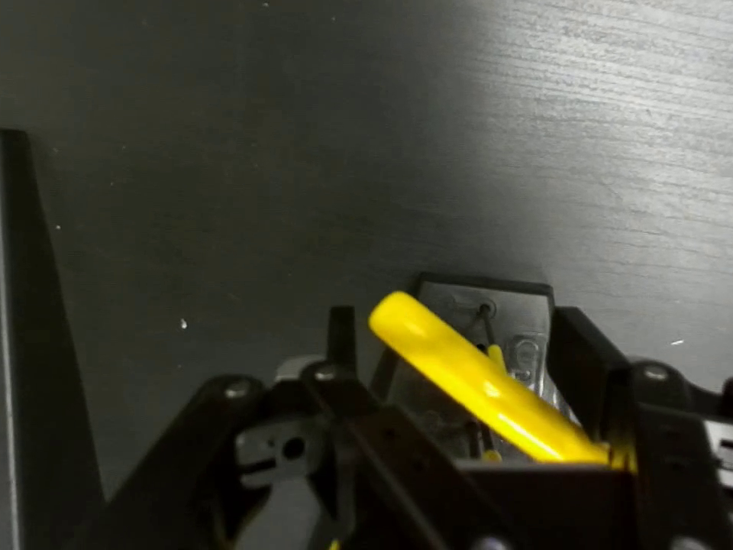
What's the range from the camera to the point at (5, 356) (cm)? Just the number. 23.1
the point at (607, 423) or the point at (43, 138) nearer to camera point at (607, 423)
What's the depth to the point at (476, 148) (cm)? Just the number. 23.5
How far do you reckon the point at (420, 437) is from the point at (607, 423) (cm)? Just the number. 6.3
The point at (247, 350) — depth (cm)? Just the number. 25.8
